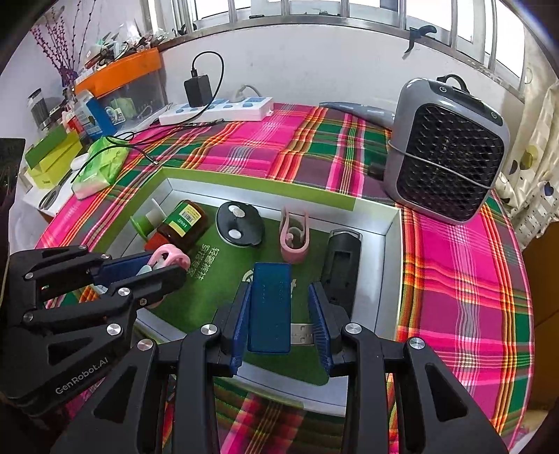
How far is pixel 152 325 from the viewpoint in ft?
0.44

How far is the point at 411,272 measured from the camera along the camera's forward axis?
0.15m

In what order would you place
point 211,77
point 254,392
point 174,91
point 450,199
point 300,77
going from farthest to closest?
1. point 174,91
2. point 211,77
3. point 300,77
4. point 450,199
5. point 254,392

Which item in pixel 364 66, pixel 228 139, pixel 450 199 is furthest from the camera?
pixel 364 66

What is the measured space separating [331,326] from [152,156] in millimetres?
359

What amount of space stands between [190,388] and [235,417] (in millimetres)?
86

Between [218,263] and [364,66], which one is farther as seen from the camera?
[364,66]

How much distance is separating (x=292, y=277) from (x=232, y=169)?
6.16 inches

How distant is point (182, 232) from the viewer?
157 mm

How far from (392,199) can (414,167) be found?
4.8 cm

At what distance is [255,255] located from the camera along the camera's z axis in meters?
0.17

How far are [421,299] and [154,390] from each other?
0.18 m

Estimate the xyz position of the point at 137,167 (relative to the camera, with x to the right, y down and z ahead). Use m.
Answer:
(-0.230, -0.110, 0.285)

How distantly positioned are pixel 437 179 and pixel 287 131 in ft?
0.76

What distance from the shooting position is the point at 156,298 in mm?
107

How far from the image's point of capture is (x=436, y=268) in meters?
0.15

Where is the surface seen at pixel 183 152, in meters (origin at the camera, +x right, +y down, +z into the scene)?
(-0.142, -0.123, 0.283)

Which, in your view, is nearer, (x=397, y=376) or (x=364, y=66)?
(x=397, y=376)

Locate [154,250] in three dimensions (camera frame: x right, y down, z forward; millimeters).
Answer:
(-90, 12, 138)

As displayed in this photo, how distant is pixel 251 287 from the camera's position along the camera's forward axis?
0.12 m

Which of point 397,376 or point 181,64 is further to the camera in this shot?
point 181,64

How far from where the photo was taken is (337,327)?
0.258ft

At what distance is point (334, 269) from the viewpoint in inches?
5.39
